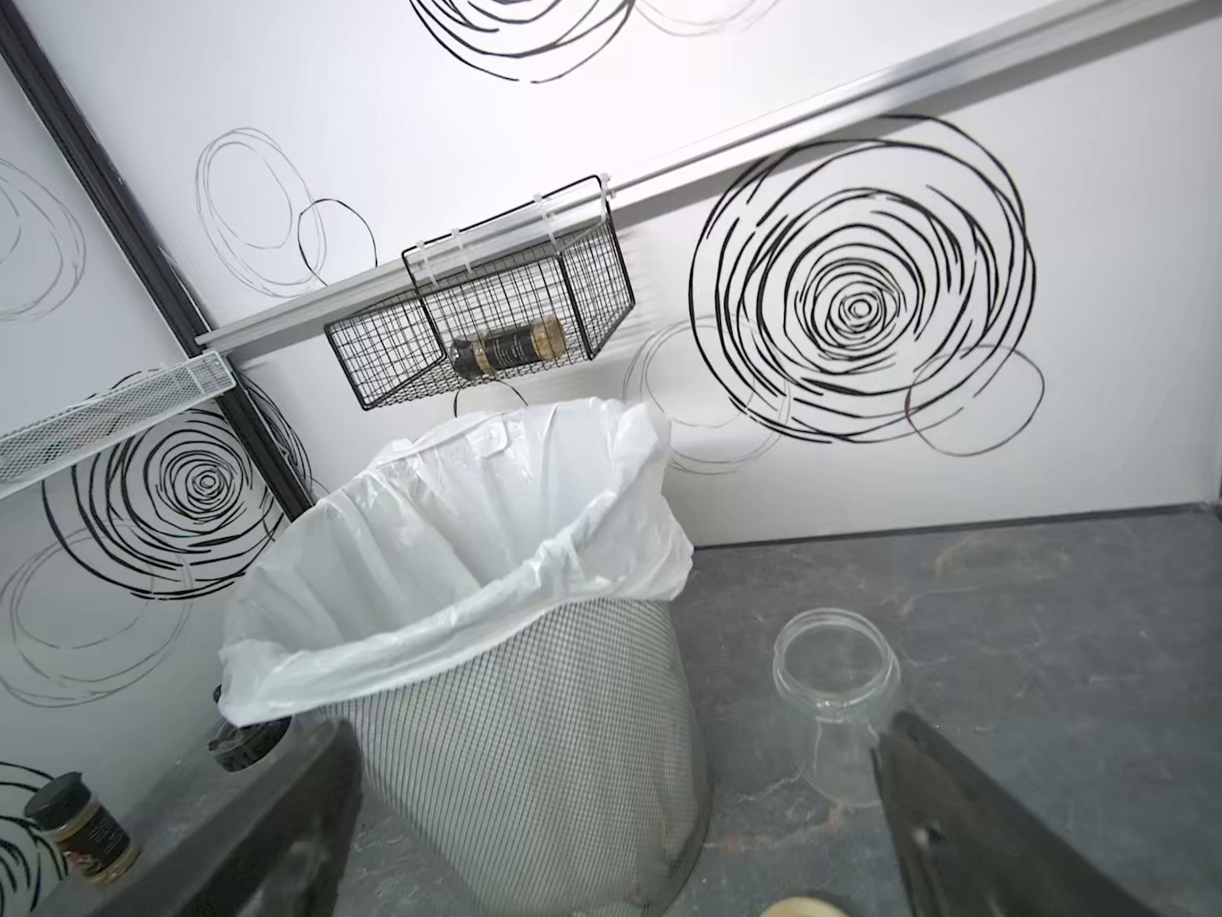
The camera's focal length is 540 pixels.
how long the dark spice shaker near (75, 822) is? 11.3 cm.
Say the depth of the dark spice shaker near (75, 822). 51.2 cm.
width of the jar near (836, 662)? 7.1 cm.
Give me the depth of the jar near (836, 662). 40.0 cm.
